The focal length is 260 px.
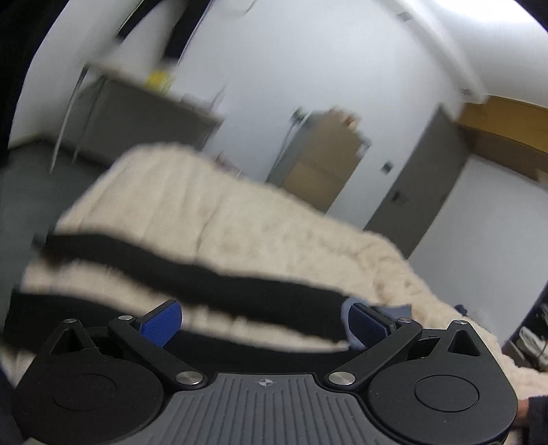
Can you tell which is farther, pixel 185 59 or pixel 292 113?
pixel 292 113

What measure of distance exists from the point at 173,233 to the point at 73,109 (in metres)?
1.79

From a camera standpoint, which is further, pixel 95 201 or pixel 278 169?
pixel 278 169

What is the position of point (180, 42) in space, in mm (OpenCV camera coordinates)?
(-560, -1336, 1247)

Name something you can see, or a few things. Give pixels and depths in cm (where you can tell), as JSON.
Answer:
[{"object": "bed", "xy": [260, 219], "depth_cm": 75.4}, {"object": "wooden cabinet", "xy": [507, 127]}, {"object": "grey door", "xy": [421, 185], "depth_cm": 216.0}, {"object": "metal-legged desk", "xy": [144, 113], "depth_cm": 148.5}]

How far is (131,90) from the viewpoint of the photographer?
1.38 metres

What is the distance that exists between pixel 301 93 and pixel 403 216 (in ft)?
4.98

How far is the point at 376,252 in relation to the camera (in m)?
1.05

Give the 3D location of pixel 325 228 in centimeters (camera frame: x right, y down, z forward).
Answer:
(24.1, -6.6, 100.5)

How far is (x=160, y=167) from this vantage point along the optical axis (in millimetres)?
708

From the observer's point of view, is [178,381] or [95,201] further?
[95,201]

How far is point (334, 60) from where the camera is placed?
5.077 ft

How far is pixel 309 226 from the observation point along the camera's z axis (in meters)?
0.90

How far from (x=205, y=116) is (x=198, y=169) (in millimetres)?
535

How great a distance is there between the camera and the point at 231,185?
3.165 feet

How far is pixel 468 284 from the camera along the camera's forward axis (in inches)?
70.11

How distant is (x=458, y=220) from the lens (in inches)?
81.71

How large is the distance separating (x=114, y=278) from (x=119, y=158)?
5.643 feet
